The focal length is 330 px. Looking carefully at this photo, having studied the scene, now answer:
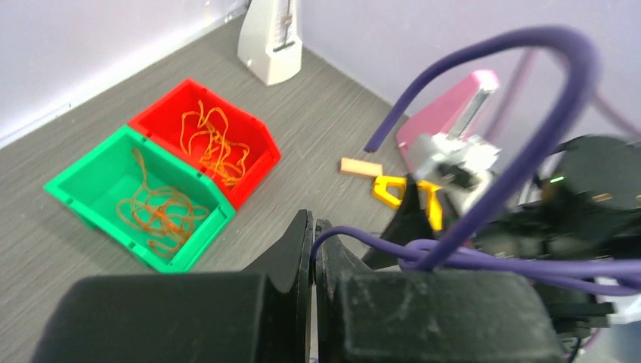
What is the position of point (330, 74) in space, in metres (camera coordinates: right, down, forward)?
(0.022, -0.230, 0.695)

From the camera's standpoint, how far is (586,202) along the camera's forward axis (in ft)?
0.662

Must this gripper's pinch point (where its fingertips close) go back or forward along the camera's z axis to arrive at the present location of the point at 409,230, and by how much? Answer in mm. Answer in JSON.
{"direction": "forward", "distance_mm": 182}

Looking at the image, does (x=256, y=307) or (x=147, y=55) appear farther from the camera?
(x=147, y=55)

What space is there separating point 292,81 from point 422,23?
26.9 centimetres

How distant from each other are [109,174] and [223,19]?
17.28 inches

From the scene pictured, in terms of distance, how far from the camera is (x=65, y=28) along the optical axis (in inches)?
17.95

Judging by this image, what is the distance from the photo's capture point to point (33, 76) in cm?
45.9

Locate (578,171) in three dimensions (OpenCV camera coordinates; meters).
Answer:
(0.167, -0.007, 0.209)

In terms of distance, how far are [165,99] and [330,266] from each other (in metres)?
0.467

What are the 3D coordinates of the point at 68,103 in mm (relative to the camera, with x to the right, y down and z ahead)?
(-399, -124, 511)

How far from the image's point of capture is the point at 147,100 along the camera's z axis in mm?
551

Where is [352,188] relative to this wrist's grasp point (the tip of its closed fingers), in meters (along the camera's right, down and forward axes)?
(0.059, -0.008, 0.415)

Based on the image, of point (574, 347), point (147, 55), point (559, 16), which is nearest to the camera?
point (574, 347)

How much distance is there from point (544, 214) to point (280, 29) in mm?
501

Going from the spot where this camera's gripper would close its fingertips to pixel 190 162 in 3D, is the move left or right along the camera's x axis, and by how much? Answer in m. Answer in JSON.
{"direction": "left", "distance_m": 0.167}

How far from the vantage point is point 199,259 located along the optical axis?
445 millimetres

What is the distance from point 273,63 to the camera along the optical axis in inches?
23.56

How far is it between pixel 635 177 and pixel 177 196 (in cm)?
48.9

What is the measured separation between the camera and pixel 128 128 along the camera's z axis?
0.429 m

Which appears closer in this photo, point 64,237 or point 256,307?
point 256,307

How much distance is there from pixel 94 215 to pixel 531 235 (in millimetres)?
437

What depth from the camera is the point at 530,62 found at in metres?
0.554

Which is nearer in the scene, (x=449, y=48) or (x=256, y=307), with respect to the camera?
(x=256, y=307)

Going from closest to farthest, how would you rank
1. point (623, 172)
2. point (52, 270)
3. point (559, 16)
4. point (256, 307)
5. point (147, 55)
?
point (256, 307) → point (623, 172) → point (52, 270) → point (559, 16) → point (147, 55)

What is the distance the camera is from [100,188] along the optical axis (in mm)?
441

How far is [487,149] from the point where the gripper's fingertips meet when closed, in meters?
0.160
